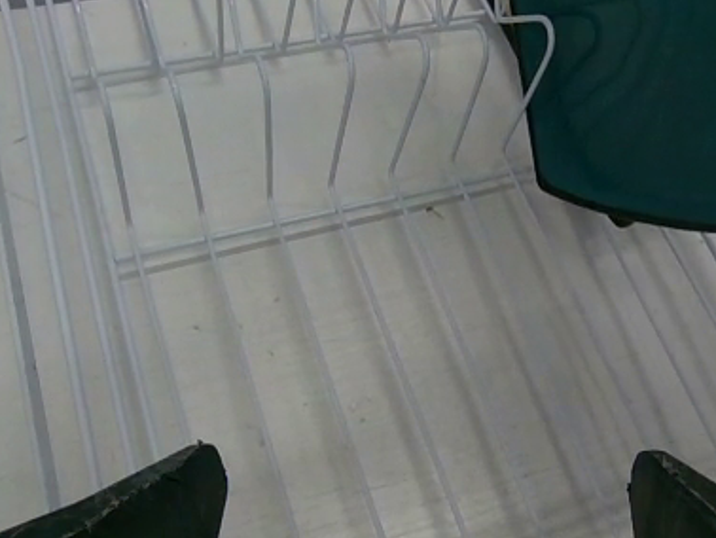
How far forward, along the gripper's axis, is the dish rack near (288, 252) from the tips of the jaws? 18.2 centimetres
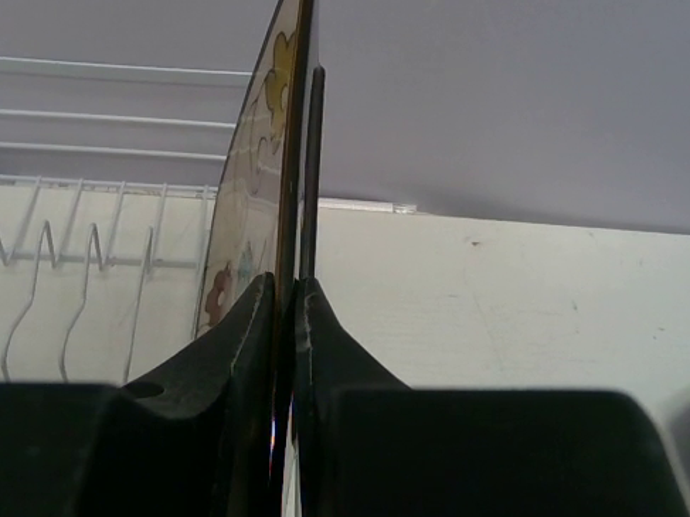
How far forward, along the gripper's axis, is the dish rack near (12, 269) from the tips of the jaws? 12.3 centimetres
